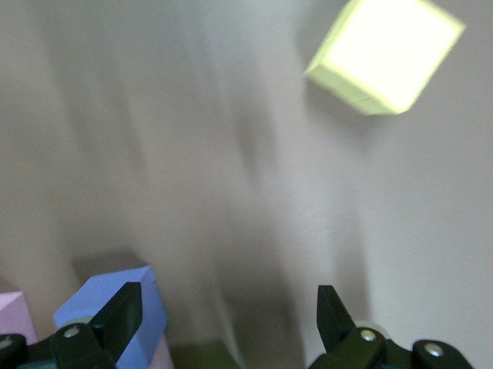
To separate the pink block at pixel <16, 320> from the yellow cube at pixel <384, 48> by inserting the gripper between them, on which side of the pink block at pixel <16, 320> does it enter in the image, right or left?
Right.
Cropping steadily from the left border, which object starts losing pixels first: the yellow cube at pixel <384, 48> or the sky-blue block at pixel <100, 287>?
The sky-blue block.
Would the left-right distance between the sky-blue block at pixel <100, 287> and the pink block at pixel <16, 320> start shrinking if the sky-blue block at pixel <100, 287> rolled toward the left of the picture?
Yes.
